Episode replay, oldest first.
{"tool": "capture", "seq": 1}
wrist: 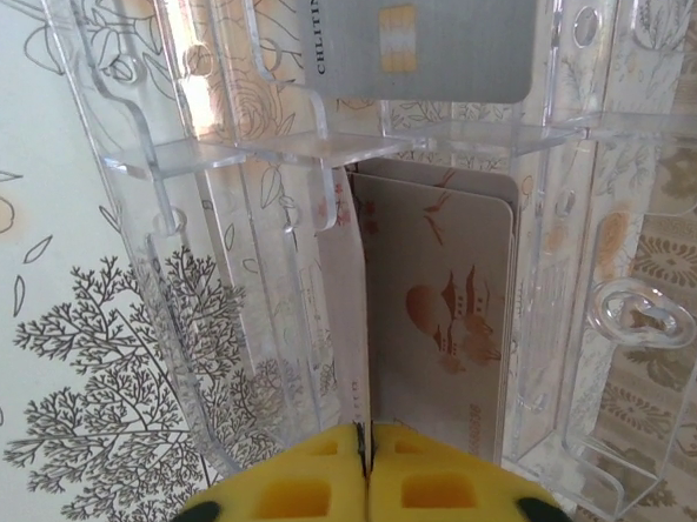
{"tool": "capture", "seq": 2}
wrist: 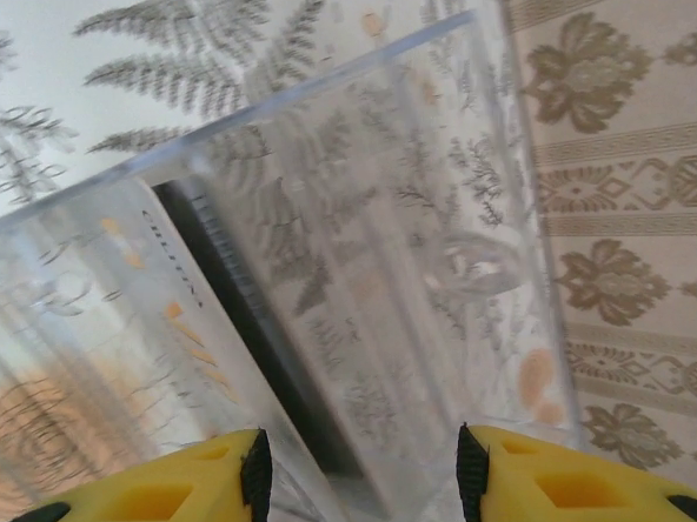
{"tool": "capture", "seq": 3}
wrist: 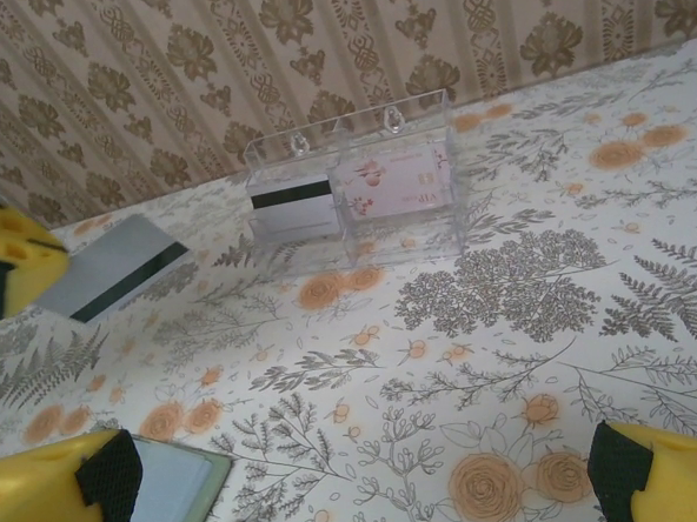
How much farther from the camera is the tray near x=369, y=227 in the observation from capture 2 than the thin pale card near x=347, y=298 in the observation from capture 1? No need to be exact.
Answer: 11 centimeters
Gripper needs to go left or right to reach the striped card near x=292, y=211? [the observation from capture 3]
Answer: left
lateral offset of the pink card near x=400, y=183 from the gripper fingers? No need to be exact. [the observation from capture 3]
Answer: 3 centimeters right
